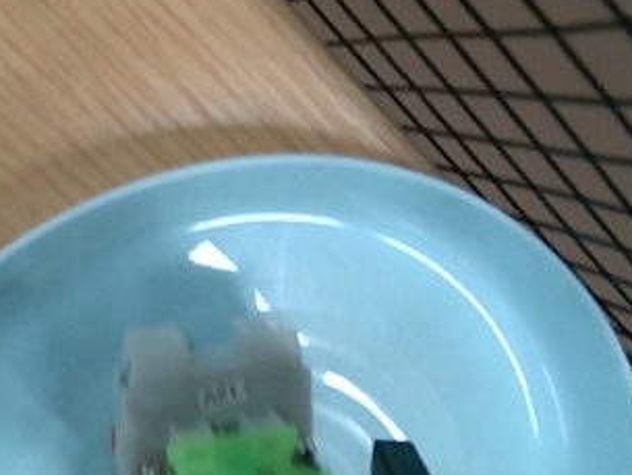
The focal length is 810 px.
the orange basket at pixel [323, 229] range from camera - Not in view
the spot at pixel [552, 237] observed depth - 177 mm
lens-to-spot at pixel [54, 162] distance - 154 mm
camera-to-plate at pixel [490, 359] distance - 195 mm
